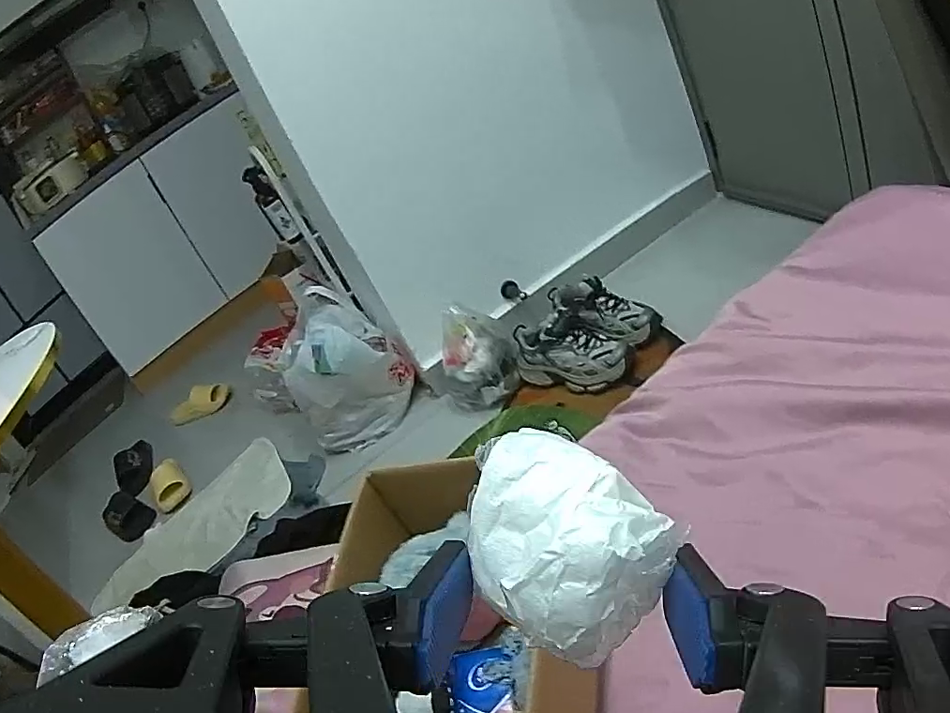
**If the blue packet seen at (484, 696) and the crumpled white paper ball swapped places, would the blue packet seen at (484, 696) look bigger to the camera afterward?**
yes

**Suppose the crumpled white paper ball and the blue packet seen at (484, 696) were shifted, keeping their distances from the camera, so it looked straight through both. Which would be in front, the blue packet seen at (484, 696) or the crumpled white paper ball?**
the crumpled white paper ball

